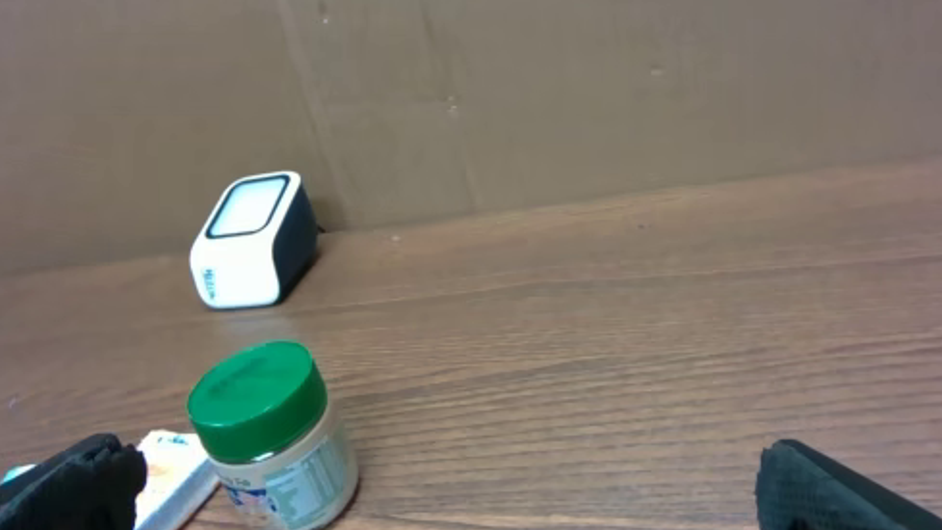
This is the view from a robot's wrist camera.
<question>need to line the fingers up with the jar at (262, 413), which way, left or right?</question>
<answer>left</answer>
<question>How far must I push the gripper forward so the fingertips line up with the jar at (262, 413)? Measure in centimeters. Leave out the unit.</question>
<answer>15.9</answer>
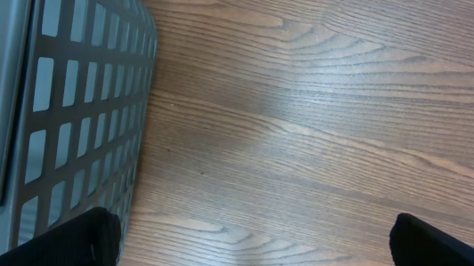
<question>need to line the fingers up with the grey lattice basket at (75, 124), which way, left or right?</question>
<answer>left</answer>
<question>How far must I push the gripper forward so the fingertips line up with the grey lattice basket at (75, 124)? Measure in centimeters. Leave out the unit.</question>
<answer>8.3</answer>
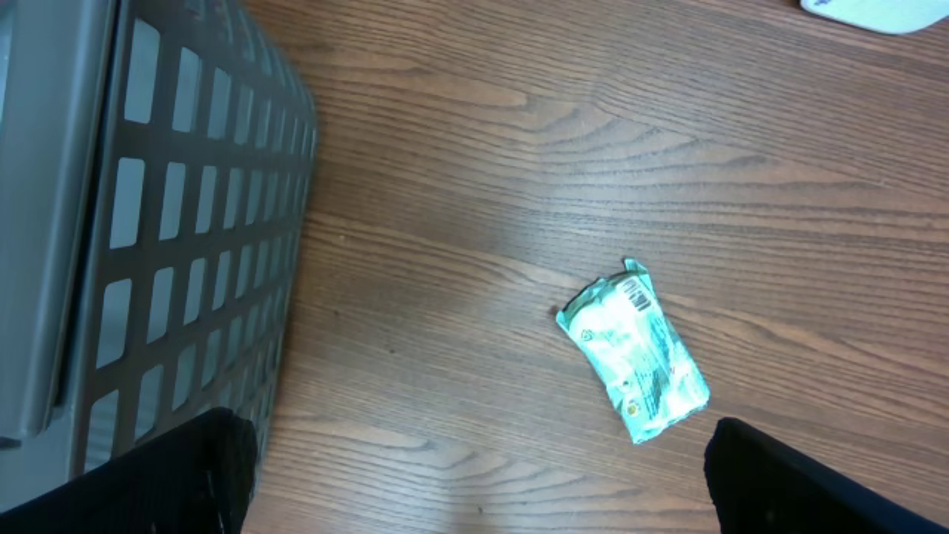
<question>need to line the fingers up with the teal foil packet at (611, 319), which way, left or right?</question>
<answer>right</answer>
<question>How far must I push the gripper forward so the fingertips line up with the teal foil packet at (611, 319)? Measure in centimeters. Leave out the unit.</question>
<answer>23.4</answer>
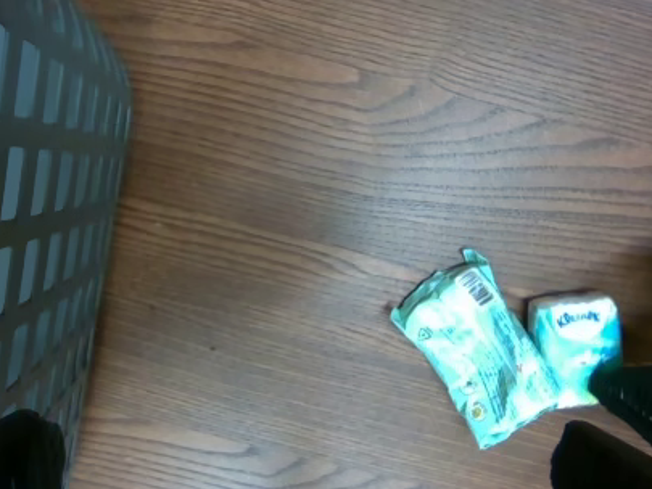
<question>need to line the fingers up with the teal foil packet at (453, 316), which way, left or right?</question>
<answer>right</answer>
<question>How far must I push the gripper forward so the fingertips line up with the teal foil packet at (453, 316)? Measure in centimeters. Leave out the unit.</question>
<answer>23.3</answer>
